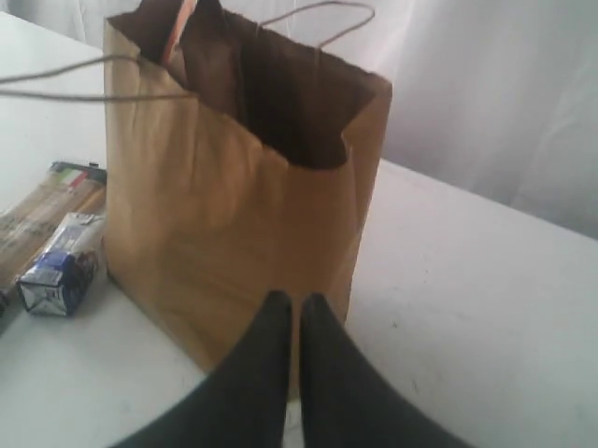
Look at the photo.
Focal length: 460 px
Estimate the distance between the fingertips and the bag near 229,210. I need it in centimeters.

That's about 16.4 centimeters.

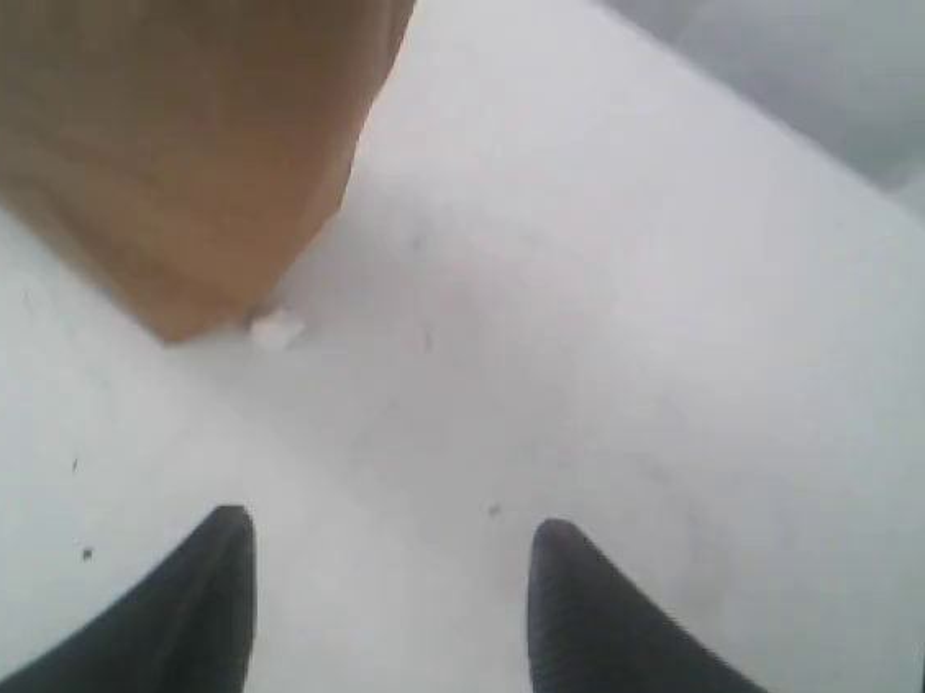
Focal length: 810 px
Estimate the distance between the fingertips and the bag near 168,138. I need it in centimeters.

That's about 18.3 centimeters.

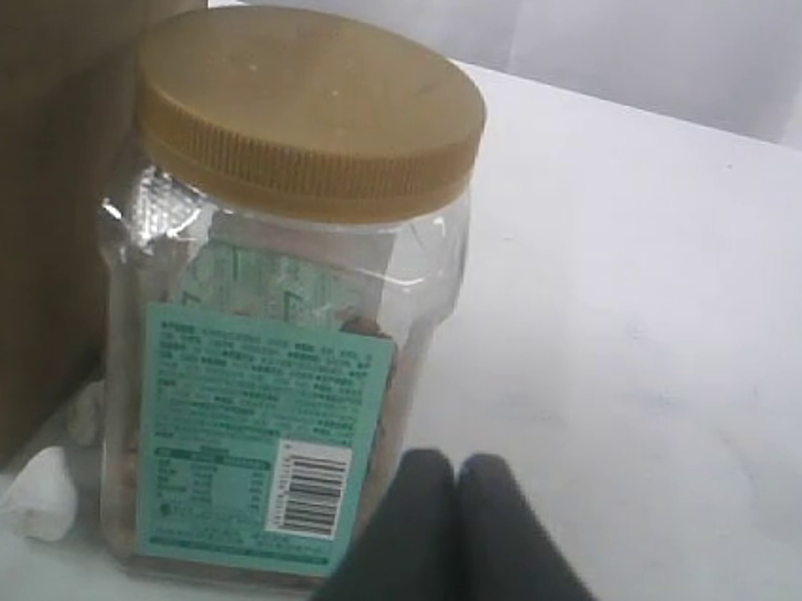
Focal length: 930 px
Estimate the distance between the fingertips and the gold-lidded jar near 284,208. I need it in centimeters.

That's about 11.8 centimeters.

